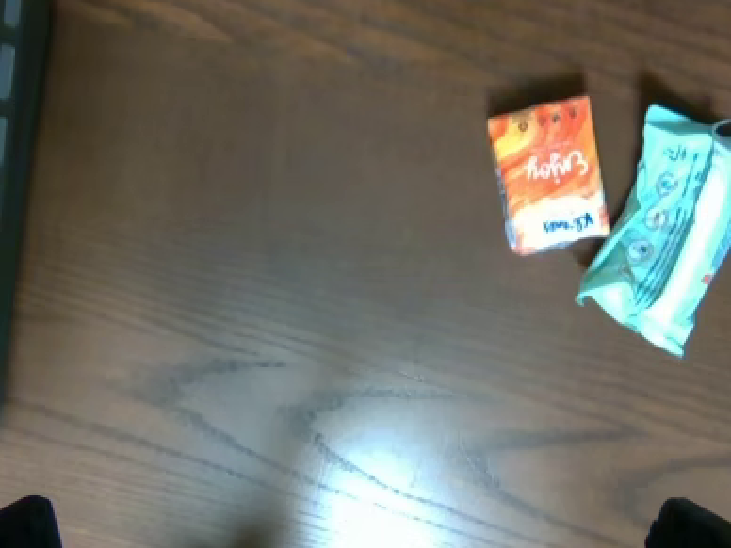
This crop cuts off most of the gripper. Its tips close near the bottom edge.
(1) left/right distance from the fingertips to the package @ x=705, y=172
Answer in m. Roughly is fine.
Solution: The sideways correction needed to align the end effector with the package @ x=705, y=172 is 0.19 meters right.
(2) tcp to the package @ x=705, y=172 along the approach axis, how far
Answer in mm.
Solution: Along where the gripper points, the separation between its tips and the package @ x=705, y=172 is 251 millimeters.
